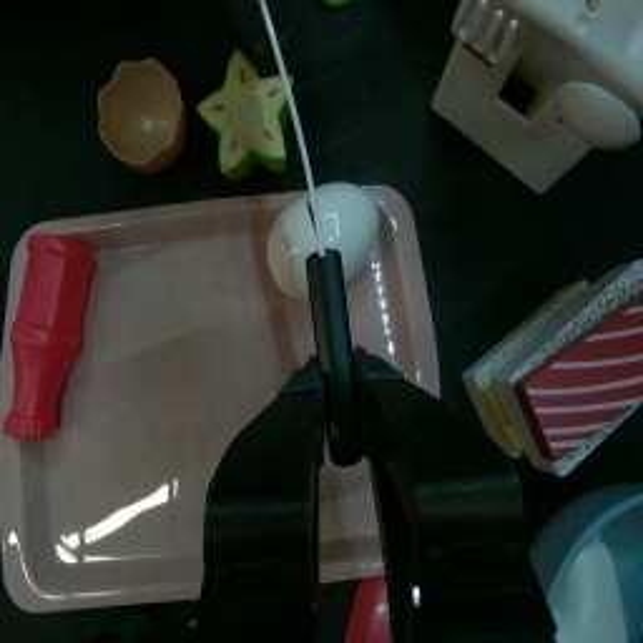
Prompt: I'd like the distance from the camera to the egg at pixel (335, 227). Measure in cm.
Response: ~17.9 cm

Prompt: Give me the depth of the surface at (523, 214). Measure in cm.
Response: ~21.8 cm

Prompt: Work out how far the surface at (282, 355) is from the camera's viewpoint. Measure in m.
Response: ~0.204 m

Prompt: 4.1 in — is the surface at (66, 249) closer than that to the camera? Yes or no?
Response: no

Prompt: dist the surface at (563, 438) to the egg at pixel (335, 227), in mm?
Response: ~111 mm

